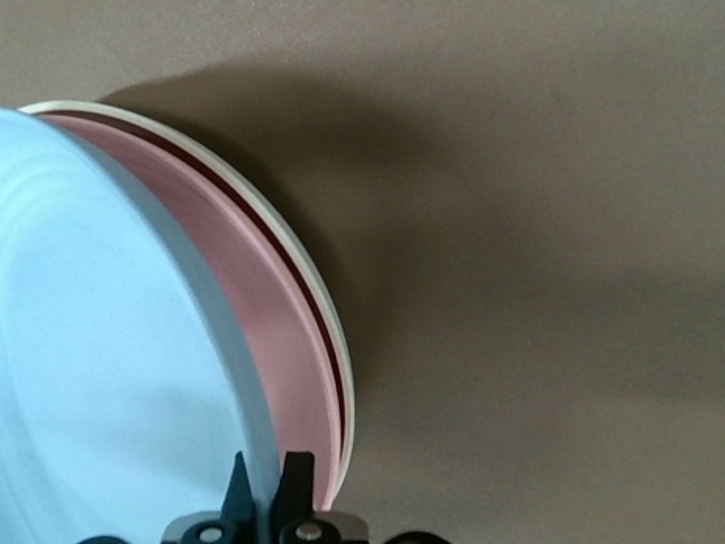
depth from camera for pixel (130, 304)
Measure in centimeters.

20 cm

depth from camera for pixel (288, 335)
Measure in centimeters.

19 cm

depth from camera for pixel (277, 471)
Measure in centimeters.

14 cm

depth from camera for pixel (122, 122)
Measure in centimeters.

20 cm

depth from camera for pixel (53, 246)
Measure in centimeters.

20 cm

